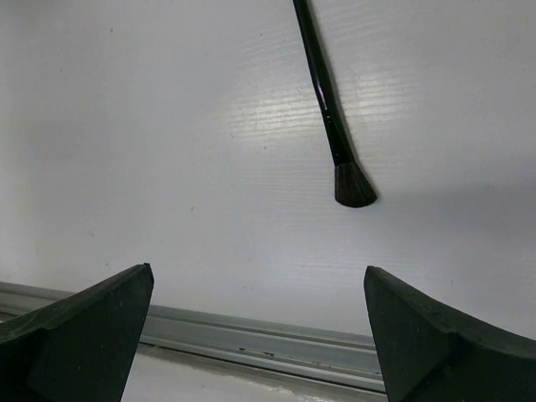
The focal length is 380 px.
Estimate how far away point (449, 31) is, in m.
0.218
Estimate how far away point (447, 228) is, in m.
0.249
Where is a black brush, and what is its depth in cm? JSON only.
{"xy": [331, 124], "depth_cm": 25.9}
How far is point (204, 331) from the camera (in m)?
0.401
